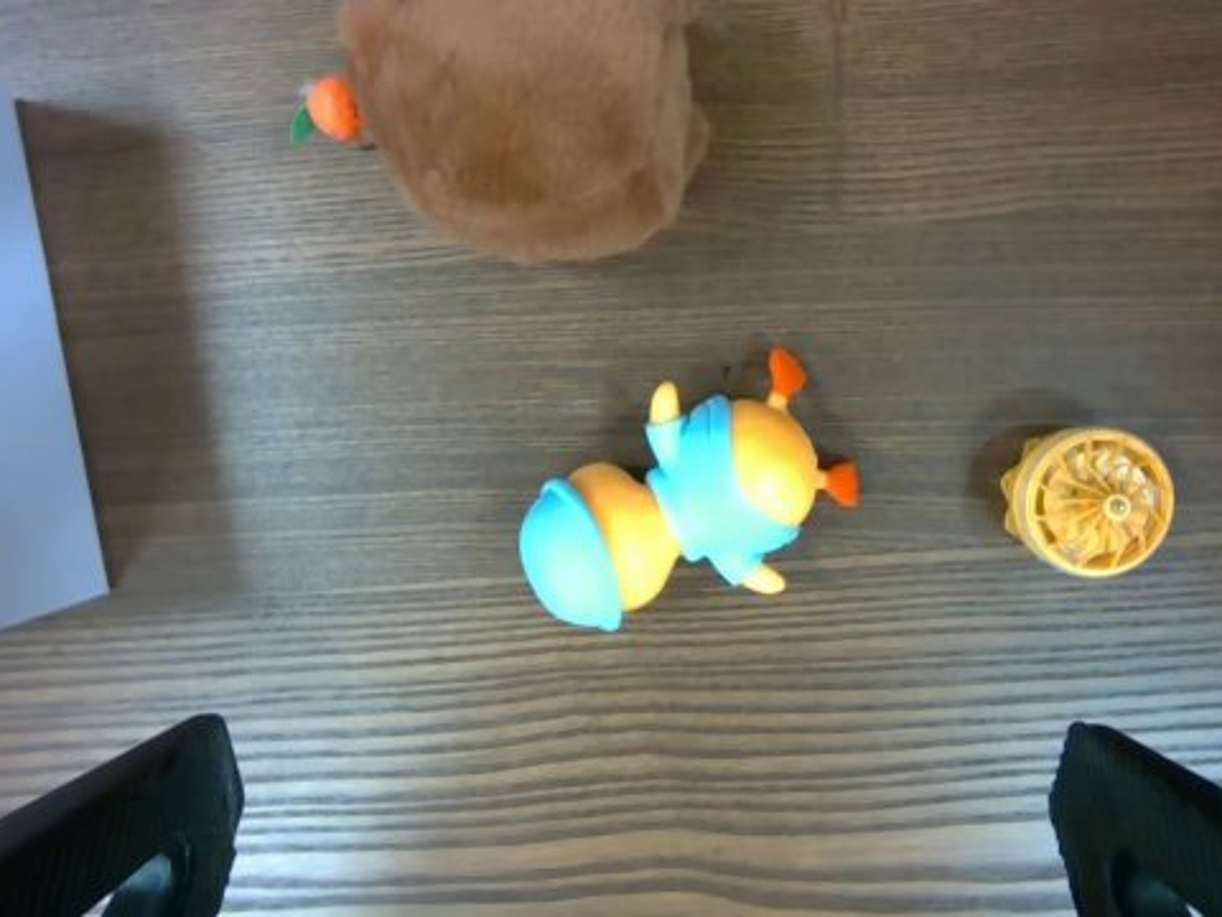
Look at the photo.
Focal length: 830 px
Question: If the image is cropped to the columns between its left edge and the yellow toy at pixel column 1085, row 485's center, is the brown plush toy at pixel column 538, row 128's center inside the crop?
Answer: yes

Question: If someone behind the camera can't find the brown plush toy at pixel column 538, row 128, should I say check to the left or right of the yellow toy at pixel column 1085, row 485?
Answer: left

